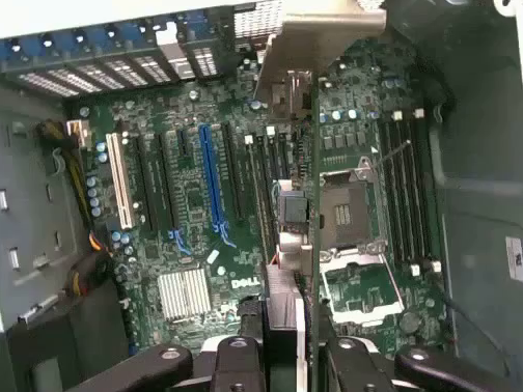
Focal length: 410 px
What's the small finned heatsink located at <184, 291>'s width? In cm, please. 4.5 cm
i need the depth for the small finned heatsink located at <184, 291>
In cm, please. 38.2 cm
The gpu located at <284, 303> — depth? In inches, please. 5.0 in
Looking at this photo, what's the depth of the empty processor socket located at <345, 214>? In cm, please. 38.7 cm
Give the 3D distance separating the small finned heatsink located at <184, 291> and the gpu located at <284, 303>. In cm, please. 27.2 cm
